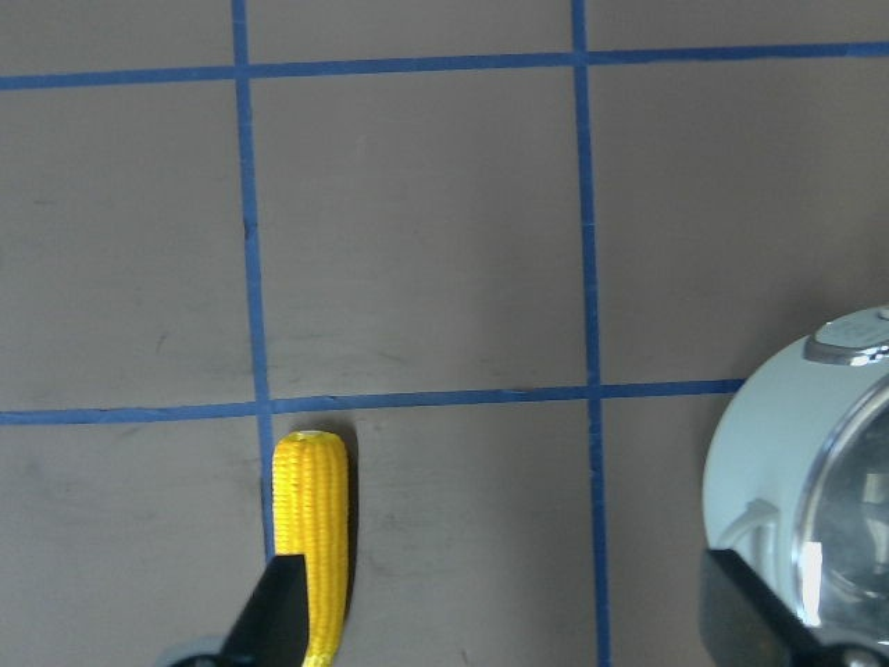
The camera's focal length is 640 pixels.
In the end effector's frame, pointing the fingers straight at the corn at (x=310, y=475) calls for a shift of 10.3 centimeters left and 6.1 centimeters down.
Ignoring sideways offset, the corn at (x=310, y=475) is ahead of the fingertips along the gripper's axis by 25.5 centimeters.
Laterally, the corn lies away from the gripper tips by 10.3 centimeters left.
